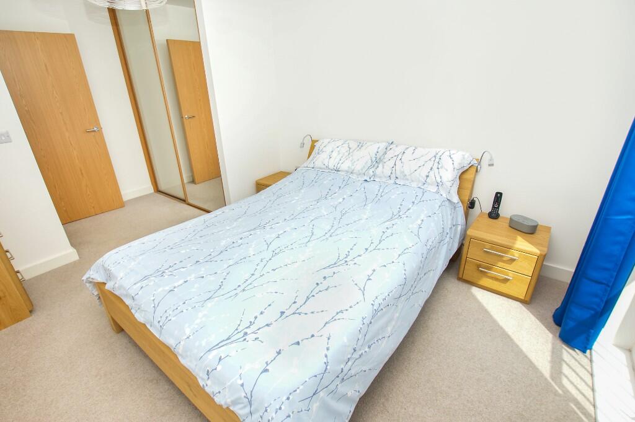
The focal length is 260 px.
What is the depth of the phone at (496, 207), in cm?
217.3
